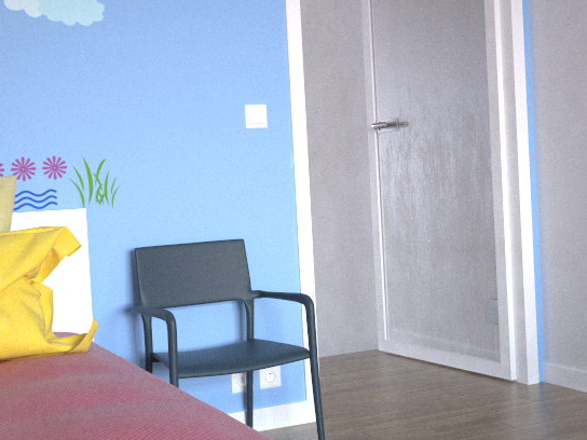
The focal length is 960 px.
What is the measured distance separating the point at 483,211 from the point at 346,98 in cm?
144

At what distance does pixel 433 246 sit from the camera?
14.0ft

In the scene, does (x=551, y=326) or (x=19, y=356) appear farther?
(x=551, y=326)

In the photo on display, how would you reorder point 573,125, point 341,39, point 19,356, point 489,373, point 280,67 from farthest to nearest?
point 341,39 > point 489,373 > point 573,125 > point 280,67 > point 19,356

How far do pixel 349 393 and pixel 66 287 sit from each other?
137cm

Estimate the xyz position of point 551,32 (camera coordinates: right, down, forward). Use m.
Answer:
(0.99, -0.72, 3.69)

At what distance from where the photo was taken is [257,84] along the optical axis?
329 centimetres

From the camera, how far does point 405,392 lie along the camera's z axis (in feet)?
12.4

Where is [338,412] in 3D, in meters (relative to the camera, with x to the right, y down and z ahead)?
(0.16, 0.71, 3.51)

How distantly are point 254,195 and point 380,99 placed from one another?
1.44 meters

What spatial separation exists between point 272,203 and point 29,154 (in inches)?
33.3

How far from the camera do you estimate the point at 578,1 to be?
3.55 metres

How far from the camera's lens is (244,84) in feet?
10.7

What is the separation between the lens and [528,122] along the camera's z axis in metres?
3.81

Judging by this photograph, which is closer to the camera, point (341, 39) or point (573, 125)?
point (573, 125)

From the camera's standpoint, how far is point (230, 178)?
326 cm

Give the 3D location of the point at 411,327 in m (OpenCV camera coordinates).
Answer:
(0.55, 0.50, 4.44)

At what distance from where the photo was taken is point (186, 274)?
10.2 feet

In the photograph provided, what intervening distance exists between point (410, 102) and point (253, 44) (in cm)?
124

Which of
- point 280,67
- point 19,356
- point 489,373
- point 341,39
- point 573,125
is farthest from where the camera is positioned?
point 341,39

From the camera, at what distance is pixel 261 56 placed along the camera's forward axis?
3300 millimetres

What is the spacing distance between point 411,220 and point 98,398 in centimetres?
274

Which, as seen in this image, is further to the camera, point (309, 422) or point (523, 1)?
point (523, 1)
